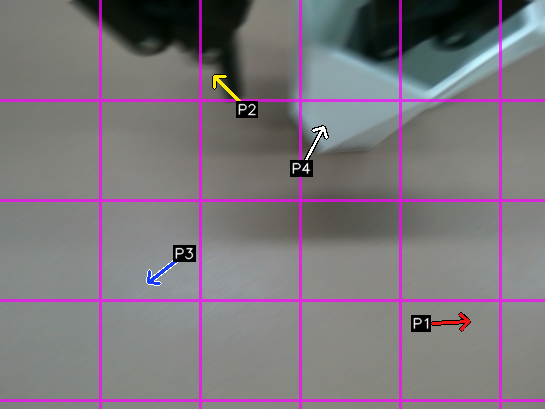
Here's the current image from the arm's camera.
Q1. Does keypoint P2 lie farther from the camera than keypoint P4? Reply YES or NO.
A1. YES.

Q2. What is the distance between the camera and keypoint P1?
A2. 18.5 cm.

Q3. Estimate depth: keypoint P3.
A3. 18.6 cm.

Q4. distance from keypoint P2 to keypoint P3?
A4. 13.0 cm.

